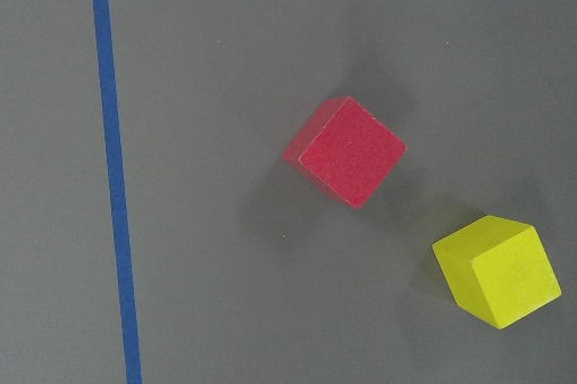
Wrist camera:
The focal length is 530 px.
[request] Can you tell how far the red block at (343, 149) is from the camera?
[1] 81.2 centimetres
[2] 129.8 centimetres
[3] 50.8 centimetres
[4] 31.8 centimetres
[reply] [4] 31.8 centimetres
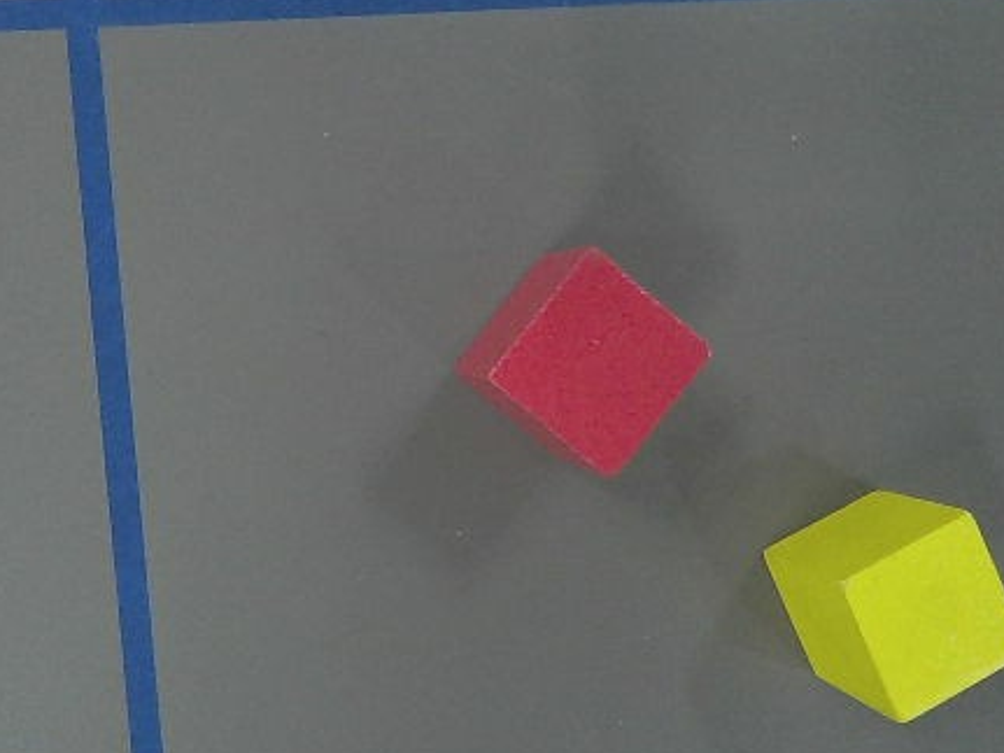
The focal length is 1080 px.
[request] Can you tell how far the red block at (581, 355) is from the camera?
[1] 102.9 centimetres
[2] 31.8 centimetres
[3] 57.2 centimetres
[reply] [2] 31.8 centimetres
